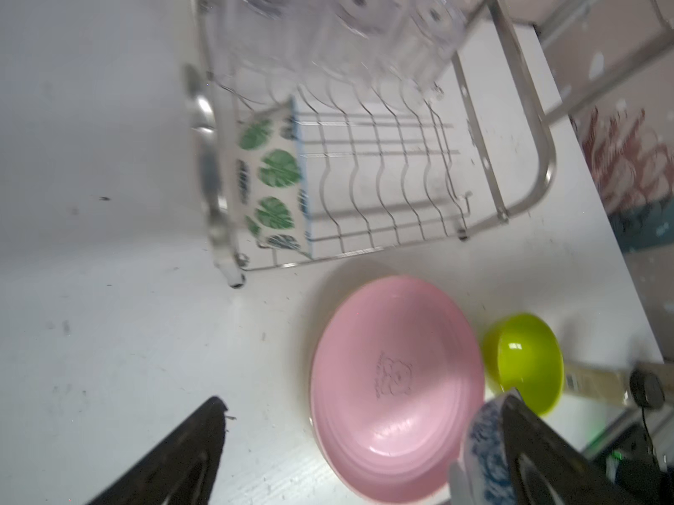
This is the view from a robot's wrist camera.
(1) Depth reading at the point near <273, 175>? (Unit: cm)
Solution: 19.0
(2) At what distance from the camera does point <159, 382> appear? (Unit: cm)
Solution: 27.0
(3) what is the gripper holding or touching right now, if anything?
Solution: looks like the blue and white patterned item
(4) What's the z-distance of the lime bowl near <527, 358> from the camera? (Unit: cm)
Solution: 36.4
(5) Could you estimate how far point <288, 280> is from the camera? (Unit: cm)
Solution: 32.0
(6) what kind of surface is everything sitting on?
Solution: a white tabletop with a few marks
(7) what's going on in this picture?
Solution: a gripper is over a white surface with a metal wire rack holding clear glasses and a leaf-patterned item, next to a pink bowl, a lime green cup or bowl, and a blue and white patterned item.
